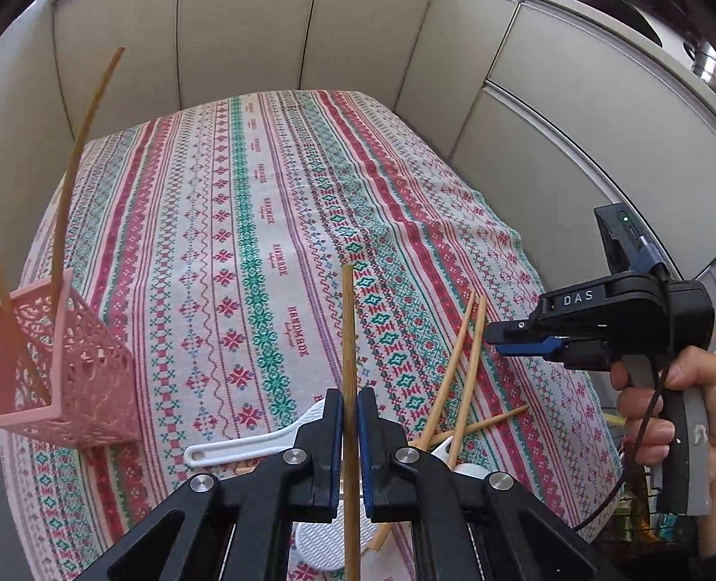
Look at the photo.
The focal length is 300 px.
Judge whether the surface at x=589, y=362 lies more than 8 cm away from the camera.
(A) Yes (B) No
A
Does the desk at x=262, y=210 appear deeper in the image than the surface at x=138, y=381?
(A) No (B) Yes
B
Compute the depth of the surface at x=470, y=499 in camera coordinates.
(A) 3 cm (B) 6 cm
B
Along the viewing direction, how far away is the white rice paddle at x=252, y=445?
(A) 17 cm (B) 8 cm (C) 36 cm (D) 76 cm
A
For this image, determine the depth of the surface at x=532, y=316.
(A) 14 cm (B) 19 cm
B
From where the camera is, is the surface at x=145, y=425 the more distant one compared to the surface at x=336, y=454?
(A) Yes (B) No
A
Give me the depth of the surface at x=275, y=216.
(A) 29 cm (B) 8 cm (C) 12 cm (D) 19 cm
A
